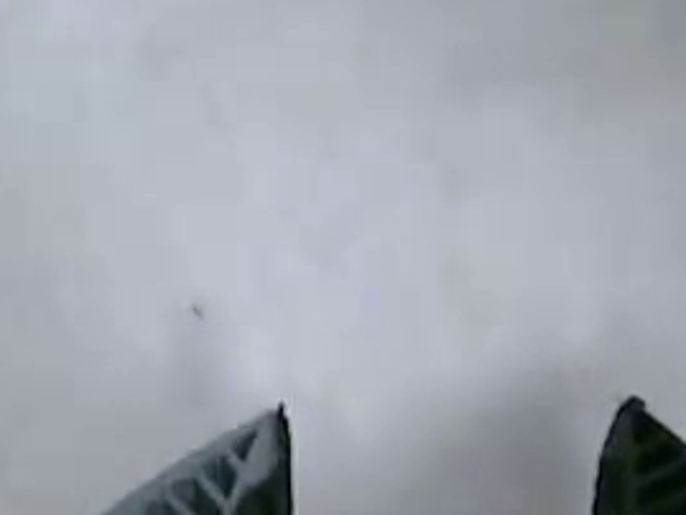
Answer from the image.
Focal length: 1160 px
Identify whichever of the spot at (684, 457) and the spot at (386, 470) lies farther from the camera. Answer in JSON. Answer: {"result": "spot at (386, 470)"}
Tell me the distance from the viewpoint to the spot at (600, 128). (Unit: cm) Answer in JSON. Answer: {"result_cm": 13.2}
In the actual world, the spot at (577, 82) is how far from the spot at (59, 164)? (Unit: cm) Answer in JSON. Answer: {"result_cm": 6.6}
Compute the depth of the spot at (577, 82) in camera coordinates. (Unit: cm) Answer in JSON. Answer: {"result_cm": 13.3}
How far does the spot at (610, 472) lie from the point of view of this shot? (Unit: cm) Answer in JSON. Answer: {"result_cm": 11.6}
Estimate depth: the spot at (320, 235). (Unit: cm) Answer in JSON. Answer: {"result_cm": 14.0}
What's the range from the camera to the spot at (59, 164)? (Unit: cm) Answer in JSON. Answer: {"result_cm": 15.0}
